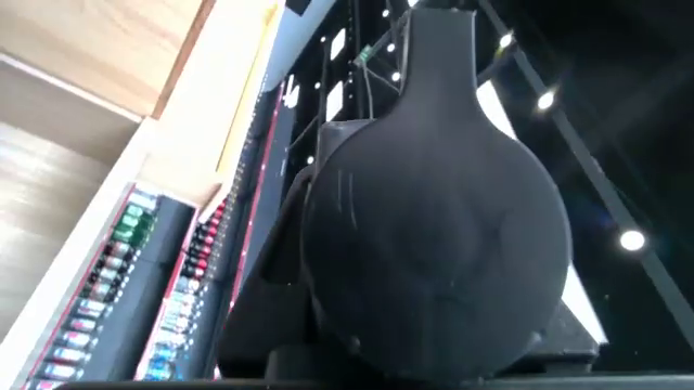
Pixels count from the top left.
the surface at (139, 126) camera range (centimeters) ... 59.9
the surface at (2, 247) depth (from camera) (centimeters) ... 53.1
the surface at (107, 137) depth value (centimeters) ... 64.6
